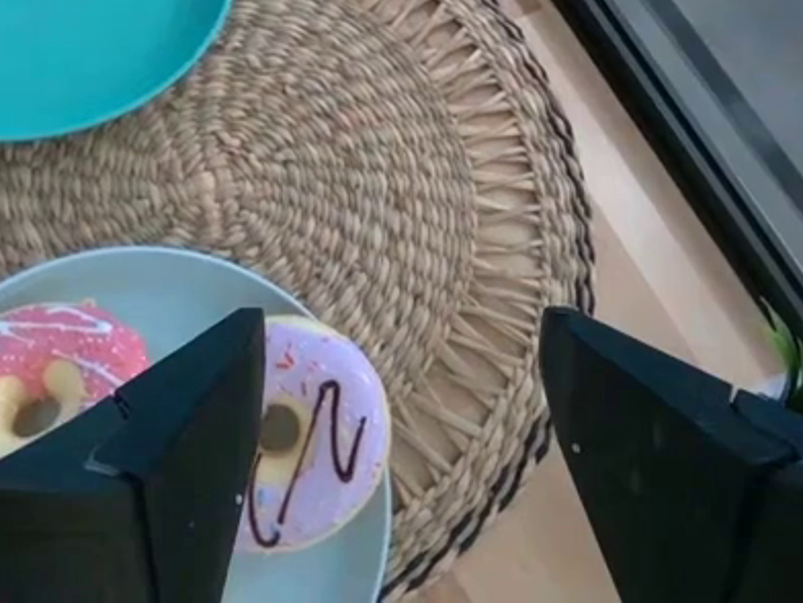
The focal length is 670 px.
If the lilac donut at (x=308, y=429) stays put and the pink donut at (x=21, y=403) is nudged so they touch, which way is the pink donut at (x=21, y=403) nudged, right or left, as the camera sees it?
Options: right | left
right
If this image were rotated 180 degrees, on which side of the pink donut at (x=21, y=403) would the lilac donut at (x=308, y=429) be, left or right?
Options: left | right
left
